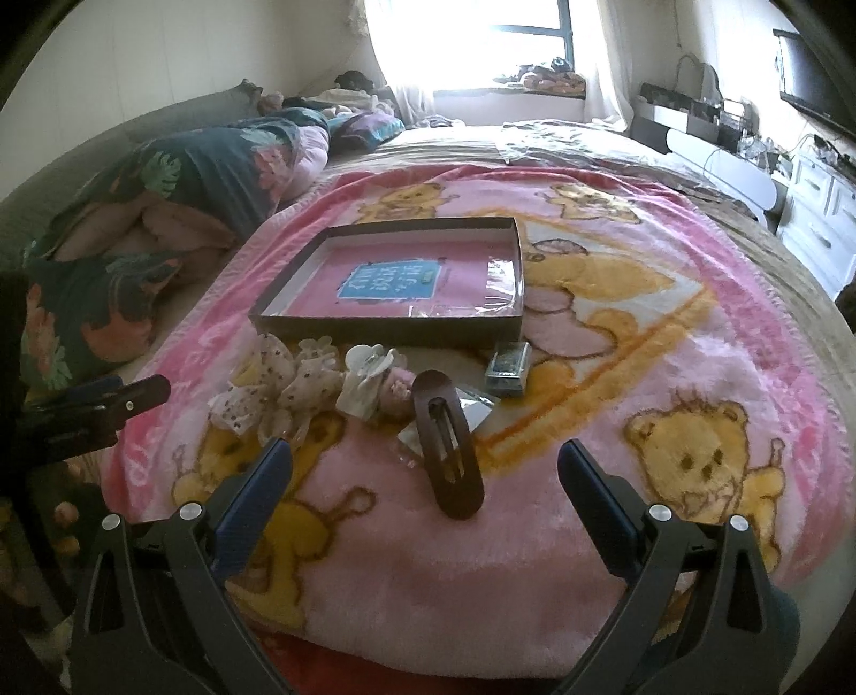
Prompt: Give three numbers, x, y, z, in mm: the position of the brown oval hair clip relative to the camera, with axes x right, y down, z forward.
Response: [12, 49, 219]

